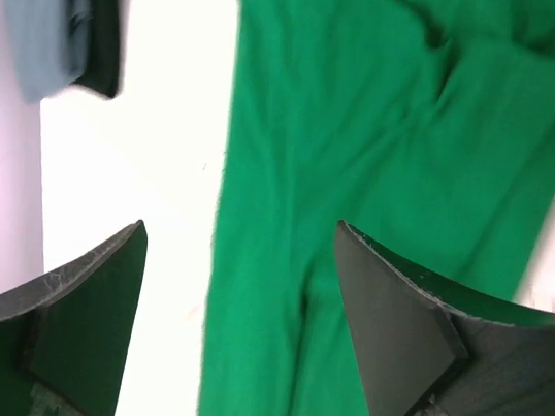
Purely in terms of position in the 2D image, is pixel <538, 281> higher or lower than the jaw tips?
Pixel <538, 281> is lower in the 2D image.

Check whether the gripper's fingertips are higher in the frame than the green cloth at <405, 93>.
No.

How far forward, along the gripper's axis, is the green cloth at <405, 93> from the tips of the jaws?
Approx. 0.101 m.

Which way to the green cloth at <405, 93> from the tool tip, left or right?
It's right for the green cloth at <405, 93>.

